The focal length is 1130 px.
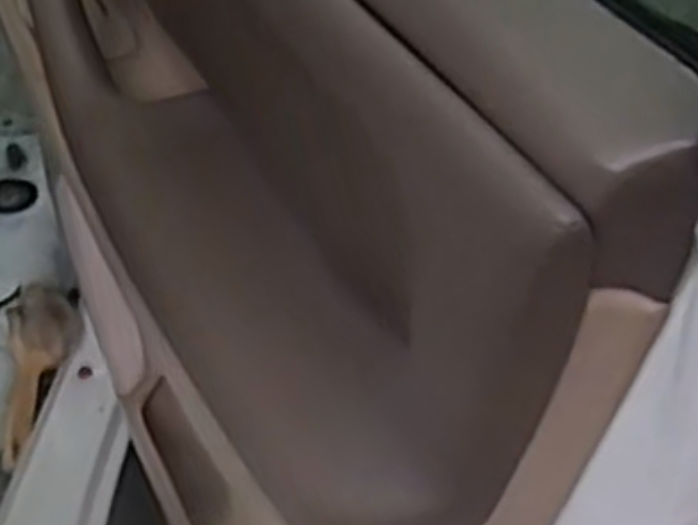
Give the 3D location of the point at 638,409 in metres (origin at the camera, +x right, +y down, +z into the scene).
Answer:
(0.090, 0.046, 0.347)

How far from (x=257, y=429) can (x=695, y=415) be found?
0.655ft

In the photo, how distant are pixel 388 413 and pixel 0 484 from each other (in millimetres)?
752

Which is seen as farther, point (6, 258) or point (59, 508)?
point (6, 258)

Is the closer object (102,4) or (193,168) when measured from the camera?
(193,168)

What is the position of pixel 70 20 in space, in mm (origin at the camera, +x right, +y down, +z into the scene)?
(-155, -135, 649)

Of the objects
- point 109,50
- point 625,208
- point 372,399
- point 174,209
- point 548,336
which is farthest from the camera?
point 109,50

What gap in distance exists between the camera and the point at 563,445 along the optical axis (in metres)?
0.380

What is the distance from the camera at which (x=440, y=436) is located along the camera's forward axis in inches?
15.60

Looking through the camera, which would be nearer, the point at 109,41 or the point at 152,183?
the point at 152,183

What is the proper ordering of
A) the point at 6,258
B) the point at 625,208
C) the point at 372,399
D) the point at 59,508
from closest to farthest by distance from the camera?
the point at 625,208
the point at 372,399
the point at 59,508
the point at 6,258

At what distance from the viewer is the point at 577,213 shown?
28.8 centimetres

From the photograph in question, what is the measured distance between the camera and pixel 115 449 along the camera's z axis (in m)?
1.117

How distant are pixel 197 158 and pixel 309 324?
14.2 cm

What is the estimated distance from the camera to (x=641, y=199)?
0.934ft

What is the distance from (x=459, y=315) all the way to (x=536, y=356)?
0.028 meters

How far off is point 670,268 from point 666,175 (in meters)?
0.036

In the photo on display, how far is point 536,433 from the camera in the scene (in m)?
0.377

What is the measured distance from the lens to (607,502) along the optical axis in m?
0.384

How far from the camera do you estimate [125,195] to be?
0.585 meters

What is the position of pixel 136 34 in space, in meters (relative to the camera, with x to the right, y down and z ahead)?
(-0.136, -0.146, 0.743)

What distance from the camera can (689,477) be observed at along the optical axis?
0.341 m

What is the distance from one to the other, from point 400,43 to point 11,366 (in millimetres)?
910
